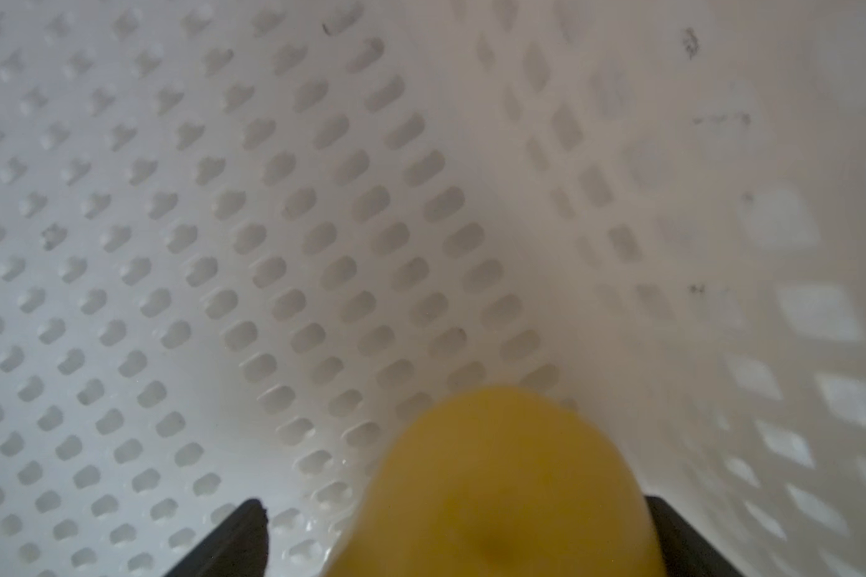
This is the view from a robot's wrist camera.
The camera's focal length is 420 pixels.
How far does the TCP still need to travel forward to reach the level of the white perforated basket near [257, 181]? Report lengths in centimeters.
4.7 centimeters from the fingertips.

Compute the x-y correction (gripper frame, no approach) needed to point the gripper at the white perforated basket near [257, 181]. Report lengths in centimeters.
The gripper should go 4.9 centimeters to the left and 6.1 centimeters up.

